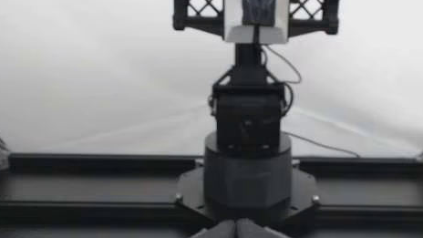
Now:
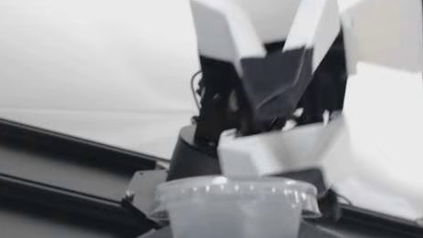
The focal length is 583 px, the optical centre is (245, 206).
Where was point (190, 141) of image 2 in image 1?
[214, 149]
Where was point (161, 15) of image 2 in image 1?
[171, 38]
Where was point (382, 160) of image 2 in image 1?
[379, 112]
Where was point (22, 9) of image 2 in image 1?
[63, 63]
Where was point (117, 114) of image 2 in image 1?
[156, 124]
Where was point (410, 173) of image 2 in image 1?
[405, 117]
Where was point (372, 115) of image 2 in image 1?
[362, 77]
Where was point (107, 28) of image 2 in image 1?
[131, 59]
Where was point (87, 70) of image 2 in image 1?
[124, 96]
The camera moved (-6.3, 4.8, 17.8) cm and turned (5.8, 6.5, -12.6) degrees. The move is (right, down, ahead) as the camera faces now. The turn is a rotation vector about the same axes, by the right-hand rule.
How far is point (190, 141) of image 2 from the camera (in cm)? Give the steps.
Same point in image 1: (214, 149)
Lens distortion: small
With the camera's turn undone = (214, 149) rotated by (-5.8, -6.5, 12.6) degrees = (155, 195)
Parallax in y = 195 − 141 = 54 px
Pixels from centre = 195 − 206 = -11 px
Depth = (focal length × move down − pixels from centre × move ahead) ÷ parallax = (583 × 4.8 − (-11) × 17.8) ÷ 54 = (2798.4 − (-195.8)) ÷ 54 = 2994.2 ÷ 54 = 55.4 cm
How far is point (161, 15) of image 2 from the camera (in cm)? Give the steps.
Same point in image 1: (171, 38)
Lens distortion: small
With the camera's turn undone = (171, 38) rotated by (-5.8, -6.5, 12.6) degrees = (138, 79)
Parallax in y = 79 − 15 = 64 px
Pixels from centre = 79 − 206 = -127 px
Depth = (focal length × move down − pixels from centre × move ahead) ÷ parallax = (583 × 4.8 − (-127) × 17.8) ÷ 64 = (2798.4 − (-2260.6)) ÷ 64 = 5059 ÷ 64 = 79.0 cm
